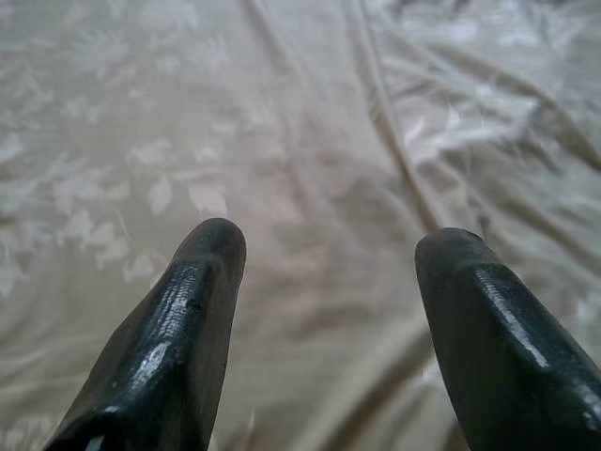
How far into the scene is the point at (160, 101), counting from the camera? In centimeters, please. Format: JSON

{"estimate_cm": 40.1}

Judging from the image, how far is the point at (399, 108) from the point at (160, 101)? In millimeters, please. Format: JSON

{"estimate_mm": 255}

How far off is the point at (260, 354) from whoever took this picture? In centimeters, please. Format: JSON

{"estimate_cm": 26.7}

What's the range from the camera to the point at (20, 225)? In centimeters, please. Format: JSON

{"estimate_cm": 31.6}

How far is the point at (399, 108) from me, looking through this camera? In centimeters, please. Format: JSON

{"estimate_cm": 39.8}

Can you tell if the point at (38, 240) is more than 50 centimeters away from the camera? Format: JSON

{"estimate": false}

